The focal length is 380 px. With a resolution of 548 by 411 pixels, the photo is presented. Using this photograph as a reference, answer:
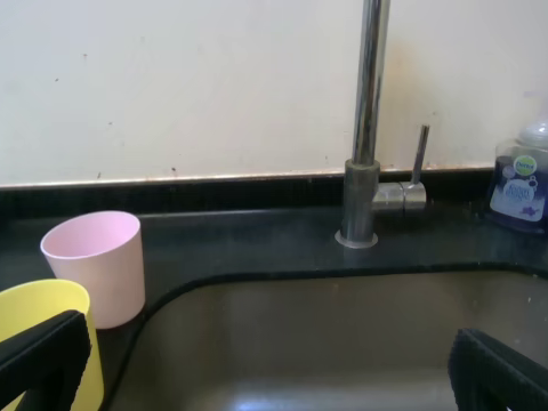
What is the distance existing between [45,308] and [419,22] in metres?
0.451

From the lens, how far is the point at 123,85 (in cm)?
43.4

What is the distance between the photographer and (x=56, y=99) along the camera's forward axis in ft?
1.442

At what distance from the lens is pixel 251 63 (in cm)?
42.7

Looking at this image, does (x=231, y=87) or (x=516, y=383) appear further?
(x=231, y=87)

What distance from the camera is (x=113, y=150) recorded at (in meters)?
0.468

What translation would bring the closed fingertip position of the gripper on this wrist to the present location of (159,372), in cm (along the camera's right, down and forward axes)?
(-9.3, 10.5, 20.2)

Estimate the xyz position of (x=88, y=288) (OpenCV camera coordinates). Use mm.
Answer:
(-140, 63, 279)

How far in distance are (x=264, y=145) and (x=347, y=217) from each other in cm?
14.3

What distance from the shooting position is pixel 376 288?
36.7cm

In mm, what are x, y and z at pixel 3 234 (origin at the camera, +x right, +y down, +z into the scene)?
(-341, 37, 463)

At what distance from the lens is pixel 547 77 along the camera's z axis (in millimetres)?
444

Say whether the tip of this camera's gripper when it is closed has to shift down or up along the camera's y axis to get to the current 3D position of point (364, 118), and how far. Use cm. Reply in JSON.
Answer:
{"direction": "up", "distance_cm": 11.5}

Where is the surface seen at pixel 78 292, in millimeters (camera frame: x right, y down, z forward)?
(-131, 58, 246)

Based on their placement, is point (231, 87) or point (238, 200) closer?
point (231, 87)

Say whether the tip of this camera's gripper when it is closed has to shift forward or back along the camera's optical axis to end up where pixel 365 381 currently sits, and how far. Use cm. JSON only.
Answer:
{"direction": "forward", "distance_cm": 21.8}

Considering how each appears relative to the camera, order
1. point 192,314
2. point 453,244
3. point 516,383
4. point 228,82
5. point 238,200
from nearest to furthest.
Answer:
point 516,383 < point 192,314 < point 453,244 < point 228,82 < point 238,200

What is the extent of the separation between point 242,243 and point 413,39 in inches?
11.80

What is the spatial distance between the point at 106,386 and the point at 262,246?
20.5 cm

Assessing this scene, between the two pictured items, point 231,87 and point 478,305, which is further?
point 231,87

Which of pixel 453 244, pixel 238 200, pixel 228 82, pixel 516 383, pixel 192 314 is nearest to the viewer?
pixel 516 383

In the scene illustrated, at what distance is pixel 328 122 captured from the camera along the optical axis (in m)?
0.458

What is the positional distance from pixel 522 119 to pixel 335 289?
32.7 centimetres

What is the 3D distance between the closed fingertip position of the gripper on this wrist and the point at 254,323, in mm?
271

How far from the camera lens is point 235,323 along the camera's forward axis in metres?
0.355

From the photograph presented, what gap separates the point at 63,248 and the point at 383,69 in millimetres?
323

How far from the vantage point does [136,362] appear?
0.934 ft
